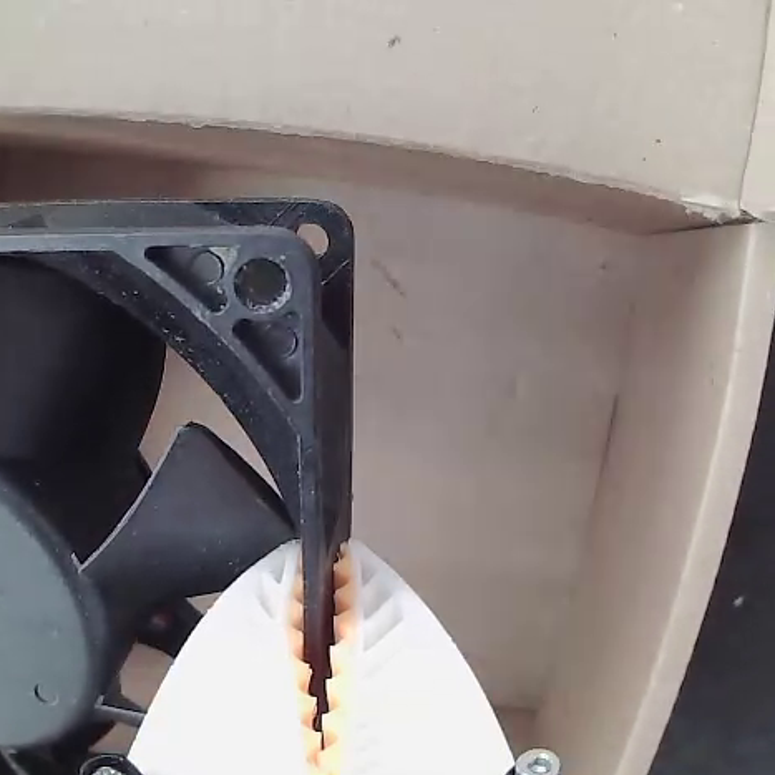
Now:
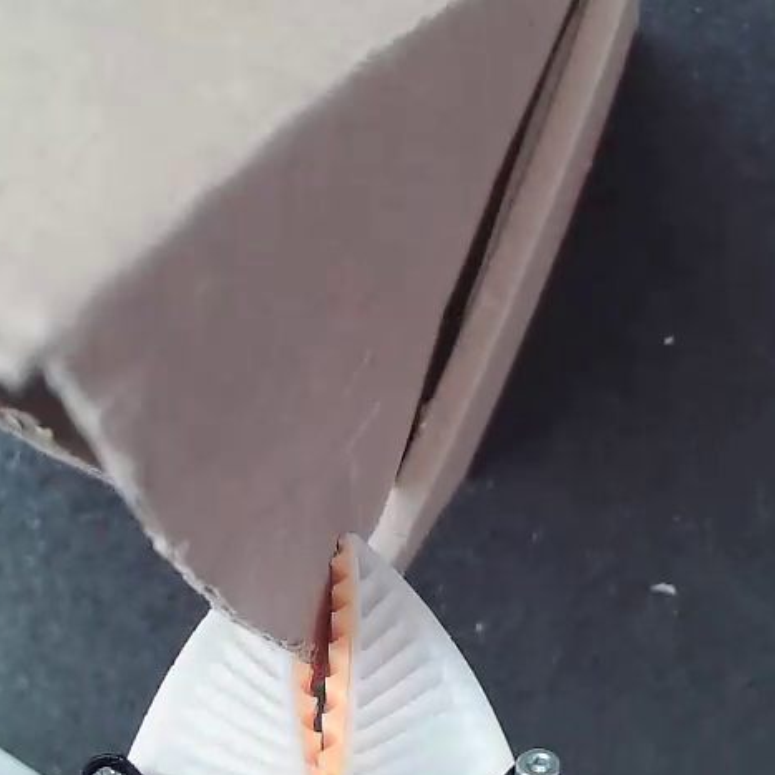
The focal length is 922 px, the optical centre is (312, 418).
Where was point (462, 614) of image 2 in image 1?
out of view
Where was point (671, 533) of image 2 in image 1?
[741, 752]
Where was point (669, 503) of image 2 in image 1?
[740, 730]
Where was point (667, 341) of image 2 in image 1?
[736, 598]
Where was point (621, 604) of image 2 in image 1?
out of view
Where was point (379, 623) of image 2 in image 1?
moved
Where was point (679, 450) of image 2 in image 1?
[748, 687]
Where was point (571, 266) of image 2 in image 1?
hidden
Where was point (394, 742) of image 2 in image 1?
moved
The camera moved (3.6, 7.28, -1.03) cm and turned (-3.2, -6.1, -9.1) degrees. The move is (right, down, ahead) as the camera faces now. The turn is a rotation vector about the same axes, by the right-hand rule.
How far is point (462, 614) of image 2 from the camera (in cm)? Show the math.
Same point in image 1: out of view, so can't triangulate
Depth ≈ 23.9 cm
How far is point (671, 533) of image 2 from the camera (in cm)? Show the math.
Same point in image 1: (741, 752)
Lens distortion: too large to triangulate
Depth ≈ 21.7 cm
